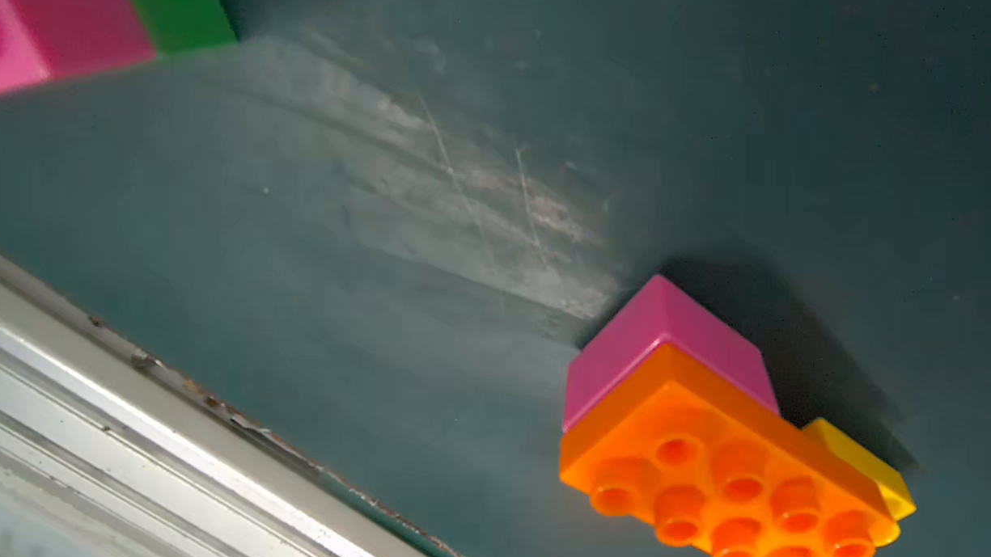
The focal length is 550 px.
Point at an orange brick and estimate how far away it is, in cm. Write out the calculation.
Pixel: (679, 453)
Edges: (692, 546), (776, 415)
Apparent size = sqrt((776 - 692)^2 + (546 - 415)^2) = 156 px
Actual size ≈ 2.9 cm
Distance = focal length * actual size / apparent size = 550 * 2.9 / 156 = 10.2 cm
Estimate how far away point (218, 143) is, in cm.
12.2
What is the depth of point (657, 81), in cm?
9.9
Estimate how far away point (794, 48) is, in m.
0.093
